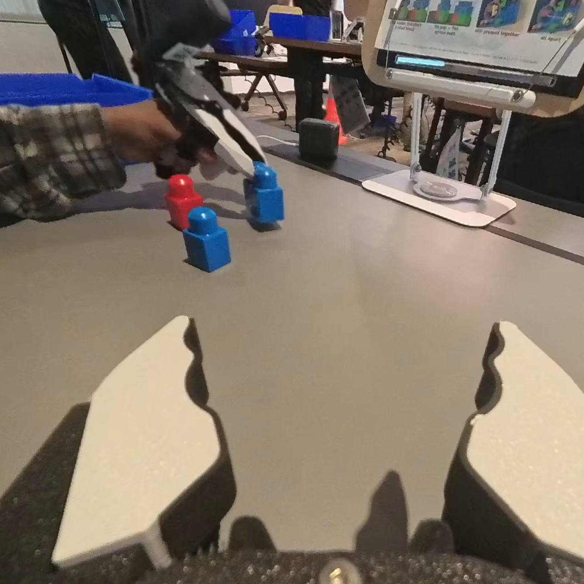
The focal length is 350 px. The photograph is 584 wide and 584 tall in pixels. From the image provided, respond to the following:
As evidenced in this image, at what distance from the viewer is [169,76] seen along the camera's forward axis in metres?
0.443

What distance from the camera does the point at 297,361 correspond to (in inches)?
10.92

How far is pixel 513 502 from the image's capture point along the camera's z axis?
0.054m

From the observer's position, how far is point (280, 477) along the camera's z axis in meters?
0.198

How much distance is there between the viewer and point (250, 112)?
16.970 ft

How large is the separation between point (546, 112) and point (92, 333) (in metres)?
0.538

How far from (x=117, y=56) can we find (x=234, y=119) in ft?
6.796

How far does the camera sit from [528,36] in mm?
412

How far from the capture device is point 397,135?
4091 mm

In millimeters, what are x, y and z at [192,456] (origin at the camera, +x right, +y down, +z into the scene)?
(-19, 34, 71)

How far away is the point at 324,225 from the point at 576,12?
0.350 meters

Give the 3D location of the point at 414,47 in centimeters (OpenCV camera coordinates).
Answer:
(17.4, -32.9, 51.5)

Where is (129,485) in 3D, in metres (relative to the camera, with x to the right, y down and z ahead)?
(-0.030, 0.037, 0.066)

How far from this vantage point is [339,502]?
0.602ft

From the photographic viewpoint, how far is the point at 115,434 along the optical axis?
0.257 ft

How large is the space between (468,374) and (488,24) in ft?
1.431
